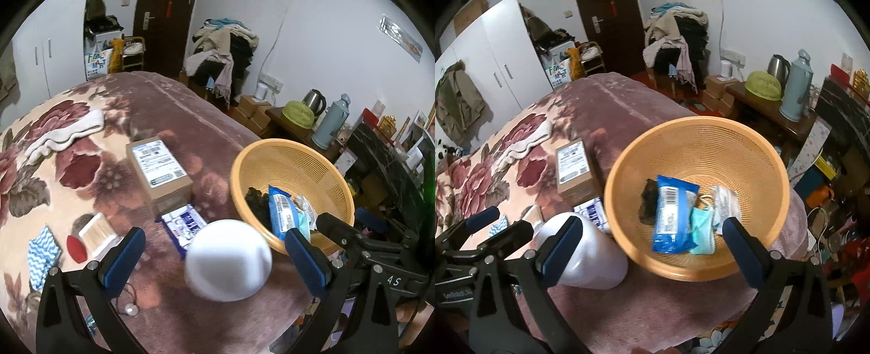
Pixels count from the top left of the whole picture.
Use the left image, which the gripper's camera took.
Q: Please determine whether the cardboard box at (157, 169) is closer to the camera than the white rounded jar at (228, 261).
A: no
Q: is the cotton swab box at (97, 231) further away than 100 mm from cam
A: yes
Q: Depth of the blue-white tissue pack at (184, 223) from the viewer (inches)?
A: 12.1 in
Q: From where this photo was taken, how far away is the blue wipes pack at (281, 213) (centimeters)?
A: 28.3 cm
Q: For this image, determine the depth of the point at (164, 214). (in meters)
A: 0.317 m
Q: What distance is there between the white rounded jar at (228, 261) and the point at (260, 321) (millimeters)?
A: 183 mm
